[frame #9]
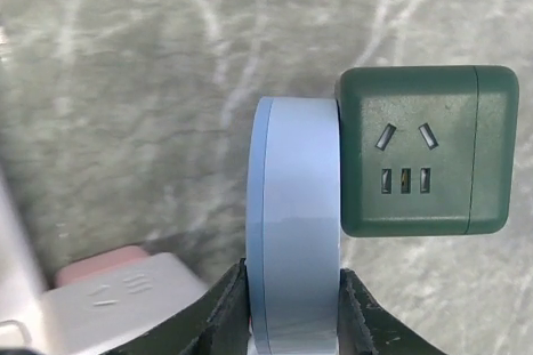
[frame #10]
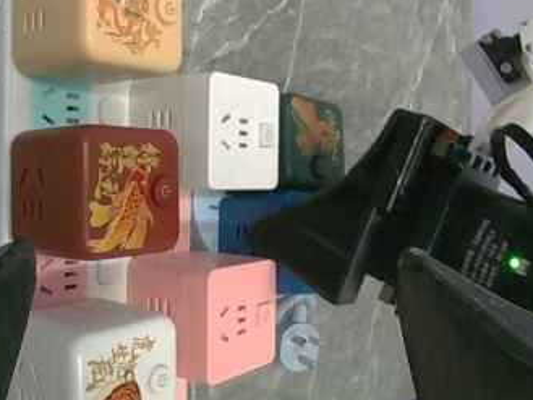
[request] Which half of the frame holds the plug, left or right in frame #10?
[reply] left
